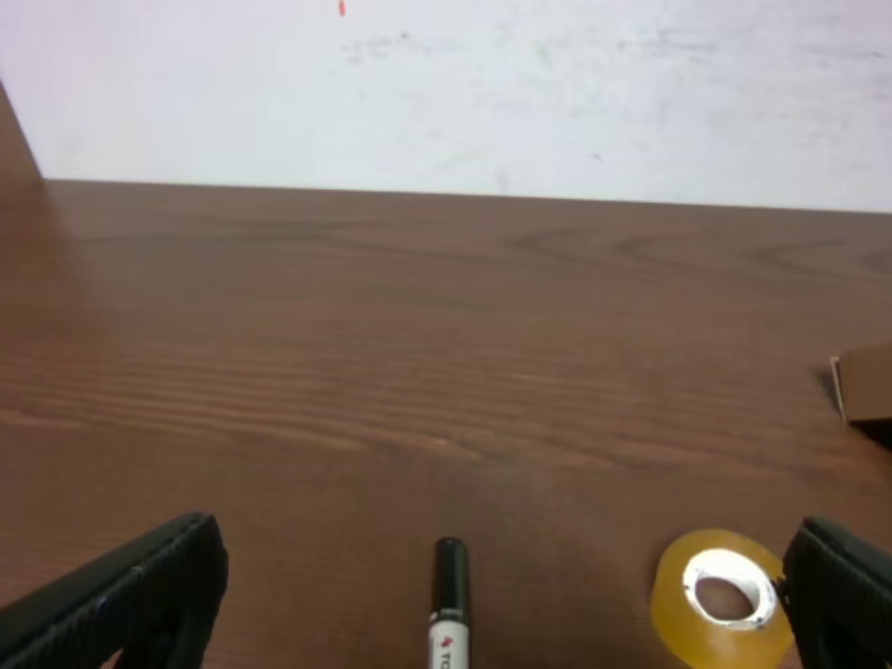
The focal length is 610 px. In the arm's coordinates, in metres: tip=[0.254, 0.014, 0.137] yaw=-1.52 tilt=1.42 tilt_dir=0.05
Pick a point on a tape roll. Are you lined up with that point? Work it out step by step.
Tape roll: at (710, 642)
Going straight down, the gripper lands: below the image
Error right in the image ≈ 0.081 m
Error up in the image ≈ 0.059 m
Image right, in the arm's axes = (cos(yaw), sin(yaw)) = (cos(-1.52), sin(-1.52)) = (0.051, -0.999)
Image up, in the arm's axes = (-sin(yaw), cos(yaw)) = (0.999, 0.051)
Move = error right * image right + error up * image up = 0.081 * (0.051, -0.999) + 0.059 * (0.999, 0.051) = (0.063, -0.078) m
Goal = tip + move = (0.254, 0.014) + (0.063, -0.078) = (0.317, -0.064) m
Length of the move = sqrt(0.063^2 + (-0.078)^2) = 0.100 m
Lined up (within 0.02 m)? 0.100 >= 0.02, so no
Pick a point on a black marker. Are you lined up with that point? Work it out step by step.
Black marker: at (450, 565)
Going straight down, the gripper lands: below the image
Error right in the image ≈ -0.018 m
Error up in the image ≈ 0.093 m
Image right, in the arm's axes = (cos(yaw), sin(yaw)) = (cos(-1.52), sin(-1.52)) = (0.051, -0.999)
Image up, in the arm's axes = (-sin(yaw), cos(yaw)) = (0.999, 0.051)
Move = error right * image right + error up * image up = -0.018 * (0.051, -0.999) + 0.093 * (0.999, 0.051) = (0.092, 0.023) m
Goal = tip + move = (0.254, 0.014) + (0.092, 0.023) = (0.346, 0.037) m
Length of the move = sqrt(0.092^2 + 0.023^2) = 0.095 m
Lined up (within 0.02 m)? 0.095 >= 0.02, so no
